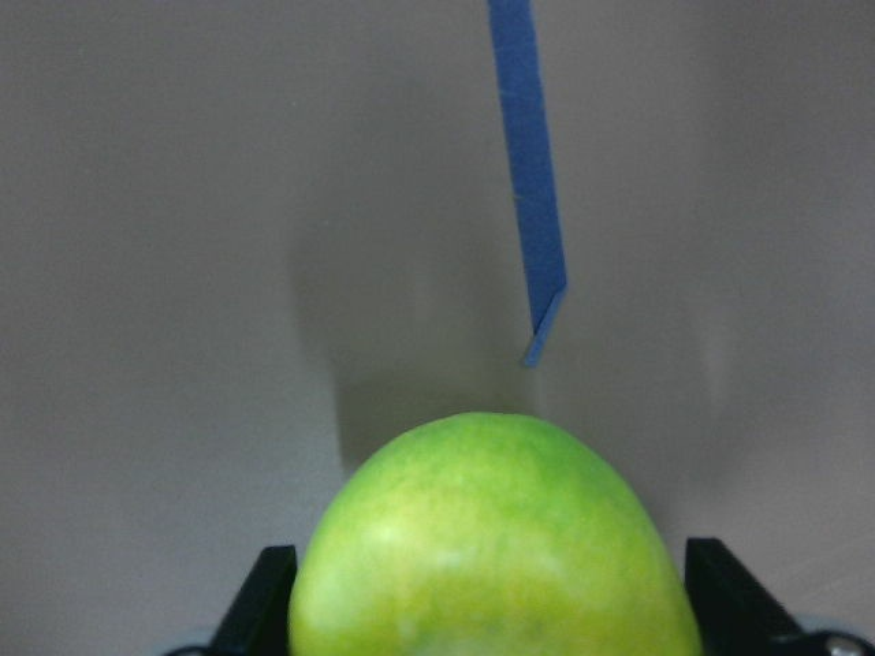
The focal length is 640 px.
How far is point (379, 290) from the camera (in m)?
0.16
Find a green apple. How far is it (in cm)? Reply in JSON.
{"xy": [484, 536], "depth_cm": 12.3}
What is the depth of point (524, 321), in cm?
15.9
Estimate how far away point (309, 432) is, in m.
0.17
